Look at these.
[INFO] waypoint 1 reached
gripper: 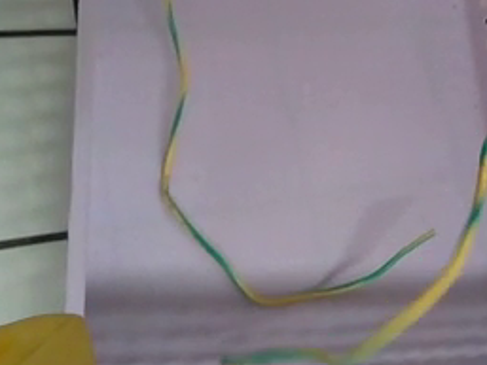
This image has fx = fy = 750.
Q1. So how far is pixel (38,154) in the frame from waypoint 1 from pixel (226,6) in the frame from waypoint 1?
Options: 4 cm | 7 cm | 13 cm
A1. 13 cm

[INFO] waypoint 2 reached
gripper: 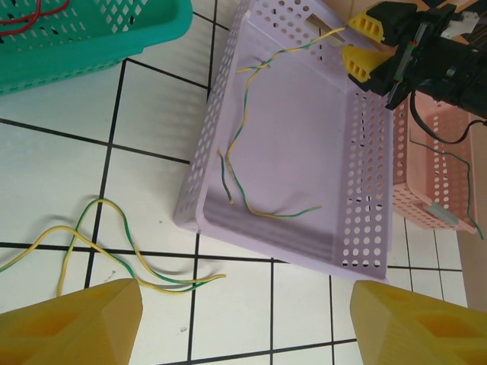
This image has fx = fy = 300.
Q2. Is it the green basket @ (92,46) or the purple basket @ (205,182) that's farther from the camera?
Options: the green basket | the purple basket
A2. the purple basket

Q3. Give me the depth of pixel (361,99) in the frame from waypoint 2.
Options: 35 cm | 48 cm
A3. 48 cm

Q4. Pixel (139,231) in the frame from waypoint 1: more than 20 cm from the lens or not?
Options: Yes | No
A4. Yes

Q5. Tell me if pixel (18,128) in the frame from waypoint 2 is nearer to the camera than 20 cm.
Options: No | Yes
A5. No

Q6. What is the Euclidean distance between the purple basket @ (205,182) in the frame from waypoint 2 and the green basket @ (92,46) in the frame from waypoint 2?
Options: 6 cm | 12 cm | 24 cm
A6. 12 cm

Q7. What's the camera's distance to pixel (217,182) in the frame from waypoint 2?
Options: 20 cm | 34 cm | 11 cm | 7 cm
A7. 34 cm

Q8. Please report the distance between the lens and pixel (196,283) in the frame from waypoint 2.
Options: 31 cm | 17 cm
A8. 31 cm

